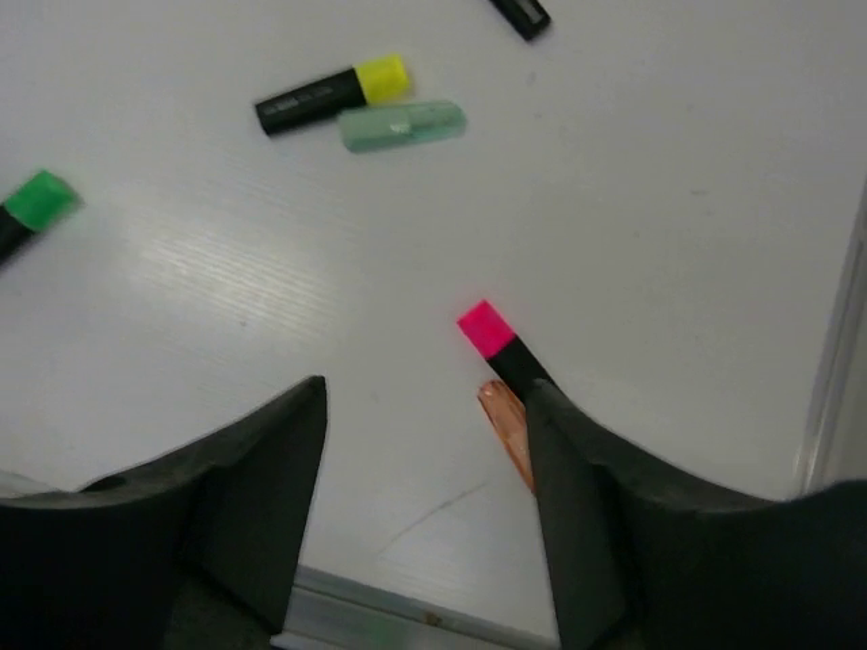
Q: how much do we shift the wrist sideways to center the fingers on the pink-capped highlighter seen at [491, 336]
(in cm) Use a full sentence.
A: The left/right gap between the gripper fingers and the pink-capped highlighter seen at [491, 336] measures 3 centimeters right.
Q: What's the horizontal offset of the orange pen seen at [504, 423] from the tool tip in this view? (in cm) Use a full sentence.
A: To be in line with the orange pen seen at [504, 423], the fingertips should slide 4 centimeters right.
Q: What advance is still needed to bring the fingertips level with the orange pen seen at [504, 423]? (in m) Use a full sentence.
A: The approach-axis offset between the TCP and the orange pen seen at [504, 423] is 0.09 meters.
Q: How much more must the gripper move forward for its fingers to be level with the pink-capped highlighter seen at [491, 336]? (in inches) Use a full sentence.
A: In the gripper's forward direction, the gap from the tips to the pink-capped highlighter seen at [491, 336] measures 5 inches.
